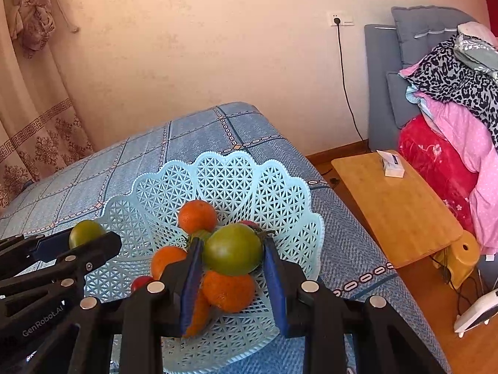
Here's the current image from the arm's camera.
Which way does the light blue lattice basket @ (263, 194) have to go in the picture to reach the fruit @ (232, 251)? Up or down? down
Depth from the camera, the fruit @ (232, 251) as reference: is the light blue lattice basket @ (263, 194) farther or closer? farther
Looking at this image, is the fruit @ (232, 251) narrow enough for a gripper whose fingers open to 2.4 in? yes
